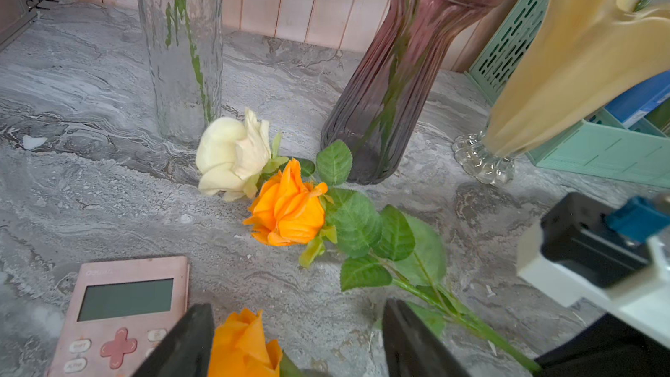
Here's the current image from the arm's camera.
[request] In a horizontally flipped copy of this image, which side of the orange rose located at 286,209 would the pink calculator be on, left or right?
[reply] right
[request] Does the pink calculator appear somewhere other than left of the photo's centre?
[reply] no
